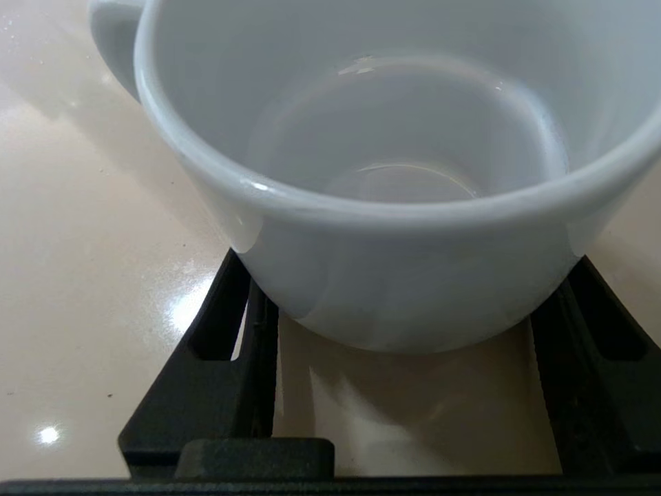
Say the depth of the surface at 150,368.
11.5 centimeters
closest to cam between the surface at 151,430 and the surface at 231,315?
the surface at 151,430
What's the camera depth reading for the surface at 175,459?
6.9 centimeters
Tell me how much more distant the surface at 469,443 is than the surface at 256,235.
3.0 centimeters
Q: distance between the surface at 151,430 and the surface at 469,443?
6.5 centimeters
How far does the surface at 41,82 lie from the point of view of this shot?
16.9 centimeters
